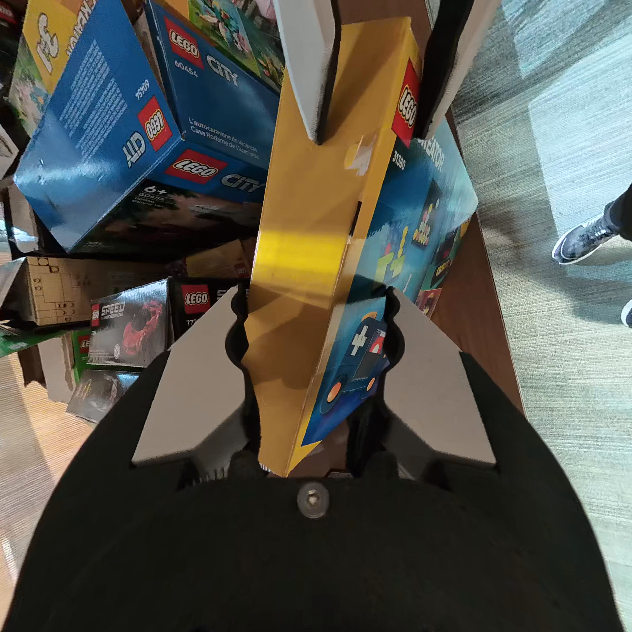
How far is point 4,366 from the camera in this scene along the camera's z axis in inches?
16.37

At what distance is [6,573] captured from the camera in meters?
0.366

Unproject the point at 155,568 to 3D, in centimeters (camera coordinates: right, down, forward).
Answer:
(-2.5, 3.9, 4.1)

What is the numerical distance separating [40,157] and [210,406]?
0.283m

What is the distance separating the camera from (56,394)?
0.308 m

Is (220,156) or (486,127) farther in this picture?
(486,127)

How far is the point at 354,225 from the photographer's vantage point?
9.7 cm

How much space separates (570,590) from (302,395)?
9.5cm

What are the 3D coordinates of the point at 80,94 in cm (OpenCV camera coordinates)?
(-14.7, -13.8, 16.5)

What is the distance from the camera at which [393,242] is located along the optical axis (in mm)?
132

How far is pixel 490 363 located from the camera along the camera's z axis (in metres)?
0.304

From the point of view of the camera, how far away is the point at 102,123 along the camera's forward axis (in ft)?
0.551

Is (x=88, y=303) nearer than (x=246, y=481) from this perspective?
No

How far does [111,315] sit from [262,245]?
17.3 cm

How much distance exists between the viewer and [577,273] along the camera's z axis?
1.109 meters

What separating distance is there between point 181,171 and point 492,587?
22.1 centimetres

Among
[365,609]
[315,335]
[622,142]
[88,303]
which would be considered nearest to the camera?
[365,609]

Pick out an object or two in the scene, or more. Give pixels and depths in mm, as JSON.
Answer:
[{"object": "brown shelf board", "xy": [475, 307], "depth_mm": 304}, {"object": "yellow-and-blue toy box", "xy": [307, 219], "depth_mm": 105}, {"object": "tan cardboard box", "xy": [51, 290], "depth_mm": 288}]
